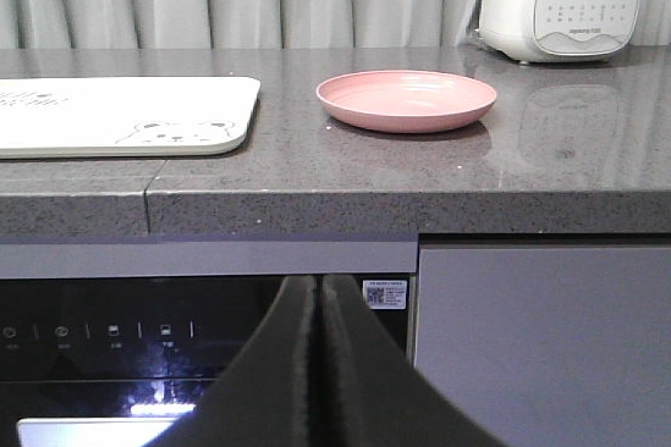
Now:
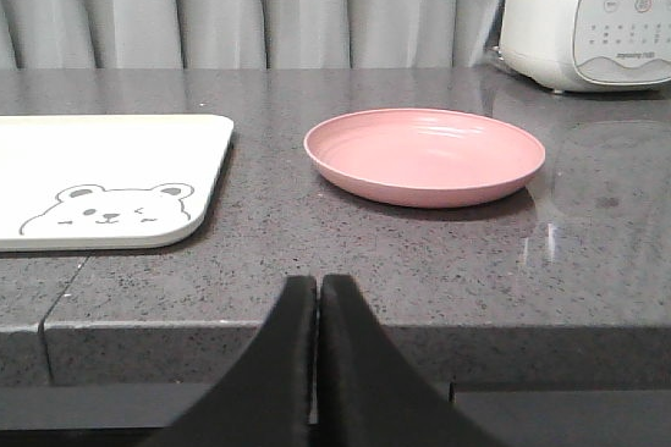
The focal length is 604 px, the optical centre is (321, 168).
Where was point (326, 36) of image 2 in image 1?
[333, 20]
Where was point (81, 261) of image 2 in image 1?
[162, 162]
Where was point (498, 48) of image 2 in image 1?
[478, 30]
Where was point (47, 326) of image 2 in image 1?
[148, 193]
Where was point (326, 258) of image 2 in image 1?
[333, 160]
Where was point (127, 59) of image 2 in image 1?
[164, 40]
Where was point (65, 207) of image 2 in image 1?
[143, 133]
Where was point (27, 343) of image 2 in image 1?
[135, 204]
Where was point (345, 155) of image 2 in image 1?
[347, 102]
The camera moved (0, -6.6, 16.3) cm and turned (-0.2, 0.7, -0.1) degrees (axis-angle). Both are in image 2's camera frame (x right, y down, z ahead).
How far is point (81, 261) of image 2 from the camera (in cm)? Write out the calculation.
Match in image 1: (162, 162)
Lens distortion: small
Corrected for the turn = (162, 162) rotated by (0.2, -0.7, 0.1) degrees = (154, 160)
Disparity in y = 160 - 261 = -101 px
Pixels from centre = 160 - 168 = -8 px
Depth = (focal length · move down - pixels from centre · move ahead) / disparity = (604 · (-6.6) - (-8) · 16.3) / (-101) = (-3986.4 - (-130.4)) / (-101) = -3856 / (-101) = 38.2 cm
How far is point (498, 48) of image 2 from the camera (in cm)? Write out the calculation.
Match in image 1: (478, 30)
Lens distortion: small
Corrected for the turn = (478, 30) rotated by (0.2, -0.7, 0.1) degrees = (471, 28)
Disparity in x = 471 - 498 = -27 px
Pixels from centre = 471 - 321 = 150 px
Depth = (focal length · move right - pixels from centre · move ahead) / disparity = (604 · 0 - 150 · 16.3) / (-27) = (0 - 2445) / (-27) = -2445 / (-27) = 90.6 cm
